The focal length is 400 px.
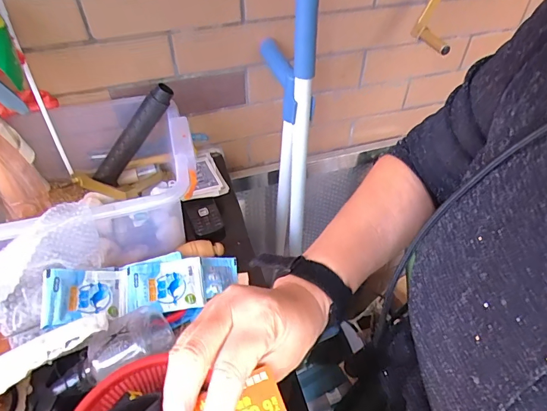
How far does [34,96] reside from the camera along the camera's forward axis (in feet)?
1.71

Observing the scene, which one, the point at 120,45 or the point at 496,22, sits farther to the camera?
the point at 496,22

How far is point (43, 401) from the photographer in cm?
41.1

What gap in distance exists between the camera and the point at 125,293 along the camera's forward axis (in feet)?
1.50

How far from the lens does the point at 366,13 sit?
0.58m

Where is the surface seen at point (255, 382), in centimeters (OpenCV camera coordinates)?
(-1.1, 10.8, 24.2)

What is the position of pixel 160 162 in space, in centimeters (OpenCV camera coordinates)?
(-18.0, -6.7, 62.7)

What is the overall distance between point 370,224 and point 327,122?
404mm

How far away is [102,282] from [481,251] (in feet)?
1.31

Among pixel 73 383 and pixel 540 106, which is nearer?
pixel 540 106

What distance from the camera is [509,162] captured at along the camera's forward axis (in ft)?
0.75

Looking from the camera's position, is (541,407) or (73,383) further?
(73,383)

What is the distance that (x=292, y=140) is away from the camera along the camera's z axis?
53.9 centimetres

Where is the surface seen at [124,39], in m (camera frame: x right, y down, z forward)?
(-0.194, -0.216, 0.515)

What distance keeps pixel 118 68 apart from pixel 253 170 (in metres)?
0.28

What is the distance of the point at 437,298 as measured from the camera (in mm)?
240

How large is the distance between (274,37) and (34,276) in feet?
1.48

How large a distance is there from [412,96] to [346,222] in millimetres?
454

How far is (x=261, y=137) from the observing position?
0.71 meters

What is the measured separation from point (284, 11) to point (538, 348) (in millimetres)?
524

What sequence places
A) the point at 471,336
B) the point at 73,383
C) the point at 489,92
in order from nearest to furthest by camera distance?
the point at 471,336 < the point at 489,92 < the point at 73,383

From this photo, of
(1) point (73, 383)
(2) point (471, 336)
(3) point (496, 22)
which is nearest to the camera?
(2) point (471, 336)

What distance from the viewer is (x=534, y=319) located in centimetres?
18.6
